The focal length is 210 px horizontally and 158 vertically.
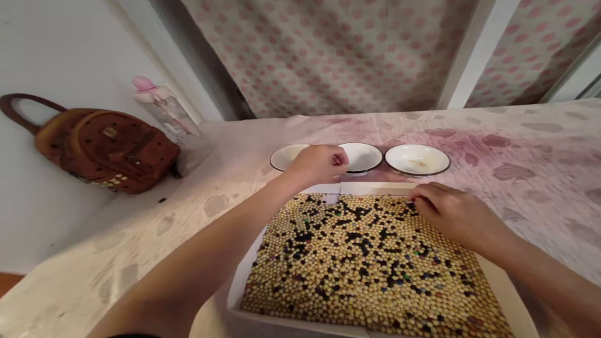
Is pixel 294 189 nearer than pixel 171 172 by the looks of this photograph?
Yes

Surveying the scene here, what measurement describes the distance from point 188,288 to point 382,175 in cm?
36.4

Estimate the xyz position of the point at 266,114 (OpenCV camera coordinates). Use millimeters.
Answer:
(-137, -297, 848)

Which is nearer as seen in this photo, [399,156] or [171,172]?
[399,156]

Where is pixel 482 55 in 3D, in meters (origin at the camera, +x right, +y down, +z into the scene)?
(0.419, -0.347, 0.449)

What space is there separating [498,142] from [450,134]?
92mm

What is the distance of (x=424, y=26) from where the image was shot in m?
0.484

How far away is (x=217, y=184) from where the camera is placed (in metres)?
0.467

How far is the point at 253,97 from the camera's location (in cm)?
78.1

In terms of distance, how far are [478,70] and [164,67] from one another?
0.836 meters

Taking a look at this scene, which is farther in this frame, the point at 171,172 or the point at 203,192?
the point at 171,172

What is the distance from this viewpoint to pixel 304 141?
0.549 m

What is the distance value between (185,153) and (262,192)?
1.358ft

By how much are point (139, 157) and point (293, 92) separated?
52.8 centimetres

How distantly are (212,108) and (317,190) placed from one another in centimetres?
58.9

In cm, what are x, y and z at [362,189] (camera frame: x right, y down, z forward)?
(11.2, 5.0, 37.1)

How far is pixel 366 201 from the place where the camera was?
1.172 ft

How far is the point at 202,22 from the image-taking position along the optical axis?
0.569 m

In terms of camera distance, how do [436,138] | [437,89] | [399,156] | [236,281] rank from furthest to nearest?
[437,89]
[436,138]
[399,156]
[236,281]

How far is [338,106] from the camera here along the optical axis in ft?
2.519

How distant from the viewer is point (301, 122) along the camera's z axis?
63.6 centimetres

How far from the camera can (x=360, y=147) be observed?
1.410 ft

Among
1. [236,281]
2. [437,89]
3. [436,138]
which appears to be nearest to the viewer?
[236,281]
